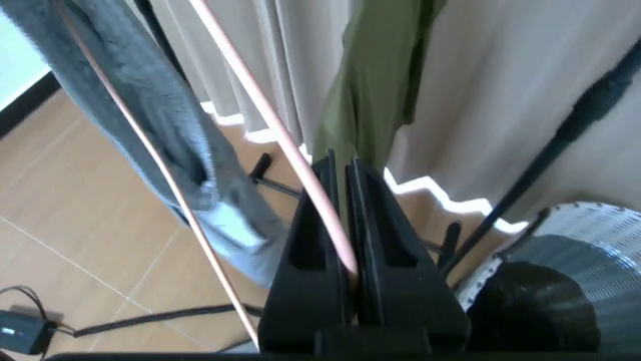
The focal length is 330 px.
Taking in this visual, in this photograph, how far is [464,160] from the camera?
2.903ft

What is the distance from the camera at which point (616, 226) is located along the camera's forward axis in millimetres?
581

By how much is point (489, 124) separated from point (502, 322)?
0.54 metres

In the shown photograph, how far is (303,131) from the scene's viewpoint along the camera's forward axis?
102.5 centimetres

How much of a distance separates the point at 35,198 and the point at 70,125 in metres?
0.34

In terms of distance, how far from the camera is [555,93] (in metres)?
0.59

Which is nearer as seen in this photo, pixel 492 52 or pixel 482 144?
pixel 492 52

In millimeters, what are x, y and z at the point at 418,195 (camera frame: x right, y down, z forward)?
(349, 46, 1156)

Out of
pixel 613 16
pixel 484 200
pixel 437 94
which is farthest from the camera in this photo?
pixel 484 200

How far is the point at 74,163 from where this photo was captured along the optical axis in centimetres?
135.6

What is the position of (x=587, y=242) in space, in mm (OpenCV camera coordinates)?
(542, 122, 656)

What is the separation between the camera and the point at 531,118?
66.9 cm

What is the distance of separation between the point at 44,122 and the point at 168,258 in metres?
0.95

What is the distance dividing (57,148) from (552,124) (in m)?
1.76

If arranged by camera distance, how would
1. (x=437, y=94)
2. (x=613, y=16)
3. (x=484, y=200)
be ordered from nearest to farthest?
(x=613, y=16) < (x=437, y=94) < (x=484, y=200)

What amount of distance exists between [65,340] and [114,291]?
0.626 ft

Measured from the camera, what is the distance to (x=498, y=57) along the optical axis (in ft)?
1.90

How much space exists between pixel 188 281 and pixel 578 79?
3.753ft

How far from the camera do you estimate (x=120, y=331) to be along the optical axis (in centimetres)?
102.7

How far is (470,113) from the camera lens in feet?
2.39

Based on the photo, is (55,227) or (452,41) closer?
(452,41)

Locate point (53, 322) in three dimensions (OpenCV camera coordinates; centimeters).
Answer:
(-85.7, 45.3, 104.6)

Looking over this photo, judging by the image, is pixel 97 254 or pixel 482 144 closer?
pixel 482 144
